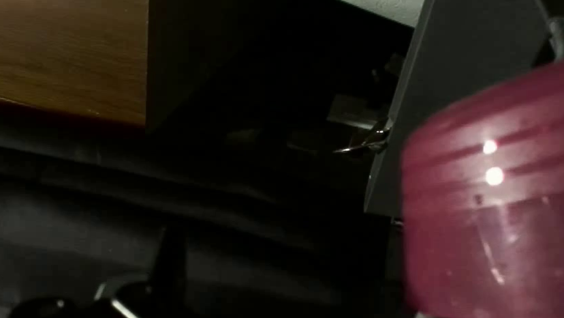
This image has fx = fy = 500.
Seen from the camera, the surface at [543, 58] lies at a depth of four hundred eighty-seven millimetres.
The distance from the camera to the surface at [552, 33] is two hundred seventeen millimetres.
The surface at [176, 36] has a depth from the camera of eight hundred seventeen millimetres.
